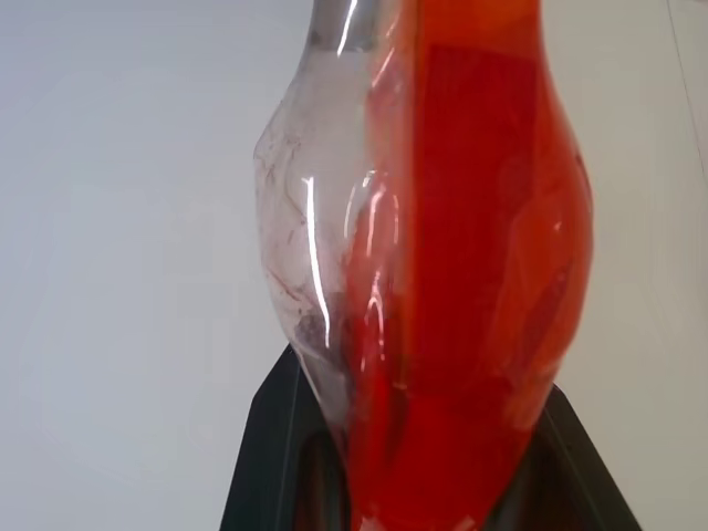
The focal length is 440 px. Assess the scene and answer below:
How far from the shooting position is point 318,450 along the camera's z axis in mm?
61

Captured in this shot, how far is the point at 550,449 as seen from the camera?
0.205 ft

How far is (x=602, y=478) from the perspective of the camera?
0.06 meters

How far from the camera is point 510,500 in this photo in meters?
0.07

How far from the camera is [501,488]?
6.6 centimetres

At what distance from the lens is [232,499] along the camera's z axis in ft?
0.18

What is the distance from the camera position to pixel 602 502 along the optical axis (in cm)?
6.0
